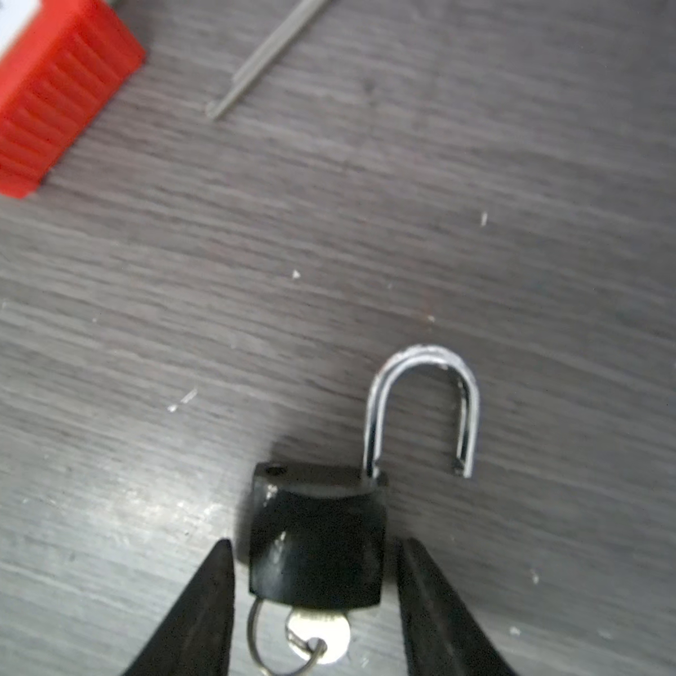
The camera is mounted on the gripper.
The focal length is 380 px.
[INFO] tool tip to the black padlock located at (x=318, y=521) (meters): 0.017
